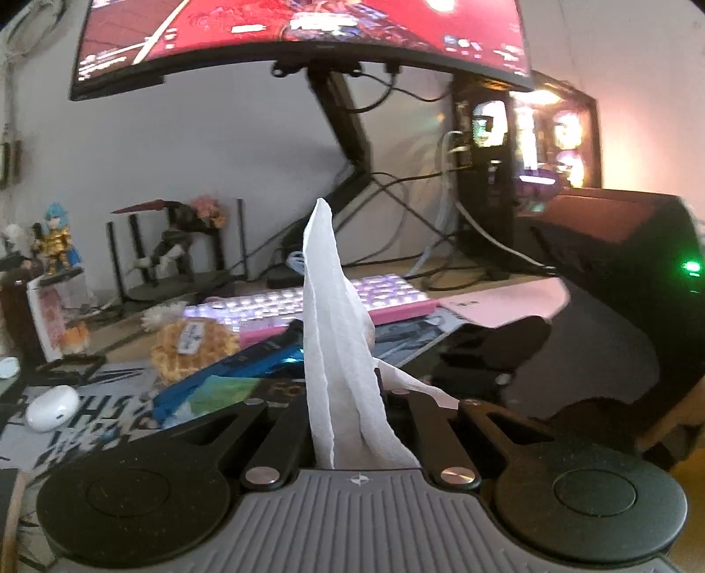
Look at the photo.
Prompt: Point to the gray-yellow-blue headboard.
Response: I'd need a view that shows the gray-yellow-blue headboard, and this one doesn't.

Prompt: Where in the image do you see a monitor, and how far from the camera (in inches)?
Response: [304, 31], 10.4 in

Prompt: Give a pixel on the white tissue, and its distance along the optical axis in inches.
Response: [326, 308], 3.5 in

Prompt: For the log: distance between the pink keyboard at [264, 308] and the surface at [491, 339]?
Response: About 11.0 in.

